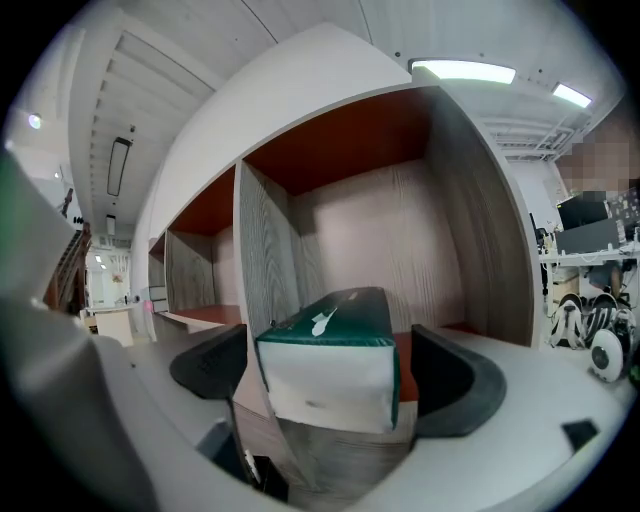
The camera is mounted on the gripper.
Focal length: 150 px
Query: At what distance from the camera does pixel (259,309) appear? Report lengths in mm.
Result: Approx. 150 mm.
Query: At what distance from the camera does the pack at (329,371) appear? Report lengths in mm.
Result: Approx. 67 mm.
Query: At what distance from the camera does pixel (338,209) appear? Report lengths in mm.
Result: Approx. 242 mm.
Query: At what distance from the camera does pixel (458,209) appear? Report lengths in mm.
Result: Approx. 145 mm.
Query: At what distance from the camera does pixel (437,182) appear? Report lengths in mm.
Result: Approx. 180 mm.
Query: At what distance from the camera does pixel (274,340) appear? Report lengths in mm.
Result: Approx. 77 mm.
